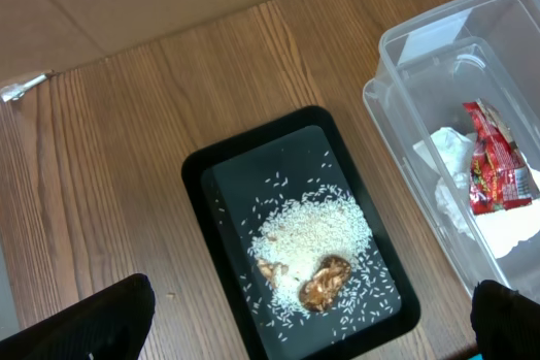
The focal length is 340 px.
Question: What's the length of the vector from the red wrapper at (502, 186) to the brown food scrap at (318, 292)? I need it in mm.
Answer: 233

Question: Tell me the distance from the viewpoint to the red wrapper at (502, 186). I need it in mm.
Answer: 359

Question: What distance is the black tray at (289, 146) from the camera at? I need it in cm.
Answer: 42.3

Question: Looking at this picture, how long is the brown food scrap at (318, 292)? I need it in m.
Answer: 0.069

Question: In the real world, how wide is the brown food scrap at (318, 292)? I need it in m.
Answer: 0.034

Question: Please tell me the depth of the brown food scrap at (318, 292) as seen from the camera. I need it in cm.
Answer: 38.0

